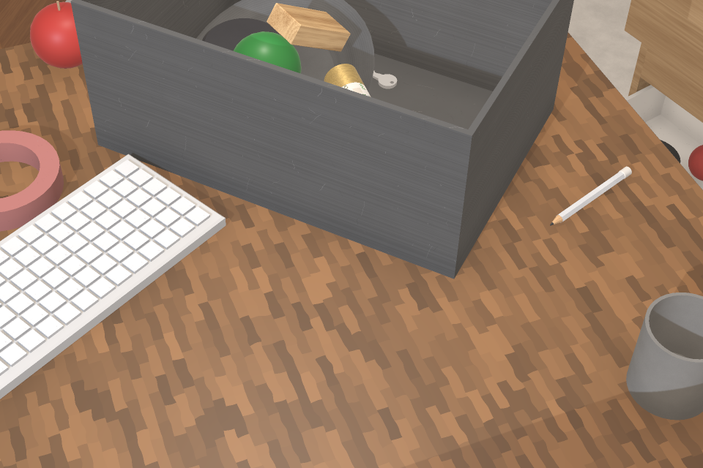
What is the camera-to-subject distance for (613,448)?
2.971 ft

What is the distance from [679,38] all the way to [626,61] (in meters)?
0.749

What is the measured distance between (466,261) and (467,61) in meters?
0.251

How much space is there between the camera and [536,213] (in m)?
1.082

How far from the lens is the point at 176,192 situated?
3.504 feet

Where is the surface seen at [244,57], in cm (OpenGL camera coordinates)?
(-8.9, 14.7, -96.2)

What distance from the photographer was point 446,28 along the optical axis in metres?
1.171

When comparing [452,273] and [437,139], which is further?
[452,273]

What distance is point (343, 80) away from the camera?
1.073 m

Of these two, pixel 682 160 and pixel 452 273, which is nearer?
pixel 452 273

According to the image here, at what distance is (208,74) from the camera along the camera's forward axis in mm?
993

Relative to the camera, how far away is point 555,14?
103.1 centimetres

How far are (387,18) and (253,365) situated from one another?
16.87 inches

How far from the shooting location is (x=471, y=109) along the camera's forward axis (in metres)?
1.178

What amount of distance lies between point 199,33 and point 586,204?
45.2 centimetres

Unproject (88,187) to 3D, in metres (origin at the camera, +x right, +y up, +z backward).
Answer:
(-0.243, 0.043, -1.071)

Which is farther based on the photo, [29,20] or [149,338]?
[29,20]
